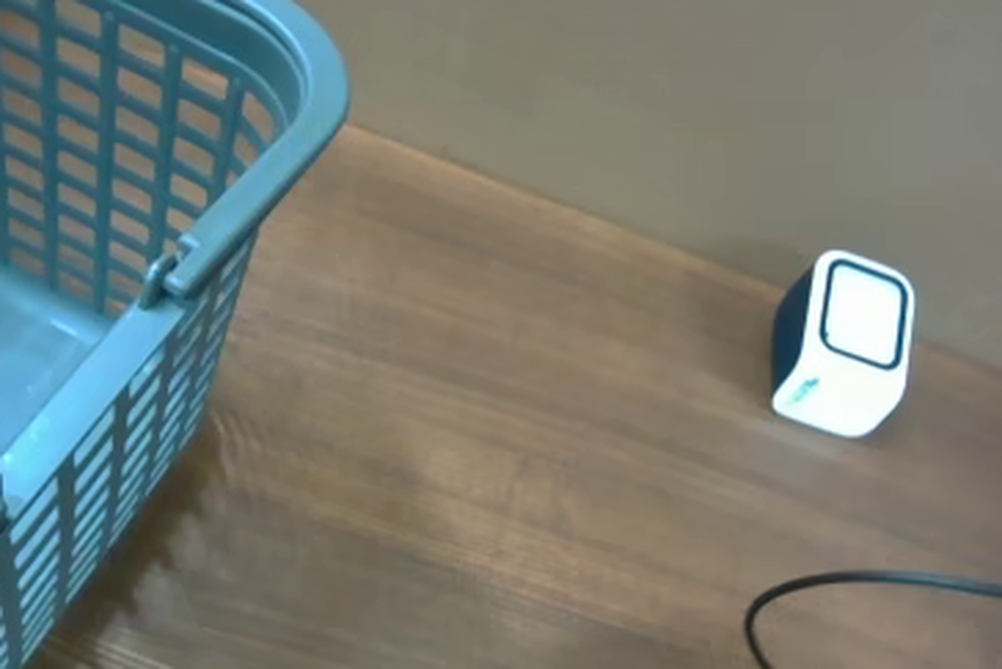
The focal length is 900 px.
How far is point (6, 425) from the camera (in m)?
0.55
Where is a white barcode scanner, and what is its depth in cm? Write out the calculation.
Position in the image: (846, 317)
Endpoints: (832, 432), (851, 254)
Size in the image = √((851 − 832)² + (432 − 254)²) = 179 px
Physical size ≈ 14.4 cm
Depth = focal length × physical size ÷ size in the image = 900 × 14.4 ÷ 179 = 72.4 cm
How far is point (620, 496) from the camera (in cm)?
64.4
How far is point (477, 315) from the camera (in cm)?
70.9
